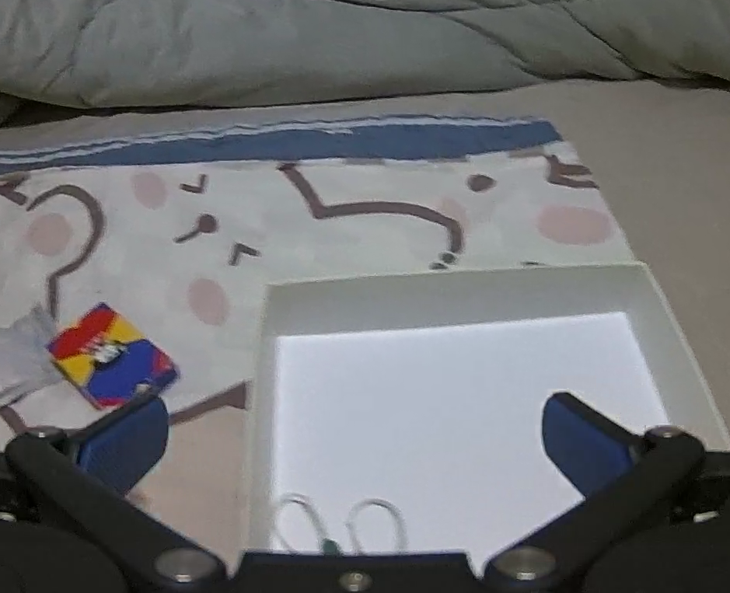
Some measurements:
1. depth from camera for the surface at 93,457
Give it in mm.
about 94 mm
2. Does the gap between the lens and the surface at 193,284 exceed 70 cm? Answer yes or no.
no
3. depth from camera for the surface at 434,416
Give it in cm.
about 36.3 cm
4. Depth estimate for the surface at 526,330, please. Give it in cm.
about 40.8 cm
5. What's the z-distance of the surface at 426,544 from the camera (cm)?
about 30.5 cm
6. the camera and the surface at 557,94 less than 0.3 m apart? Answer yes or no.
no
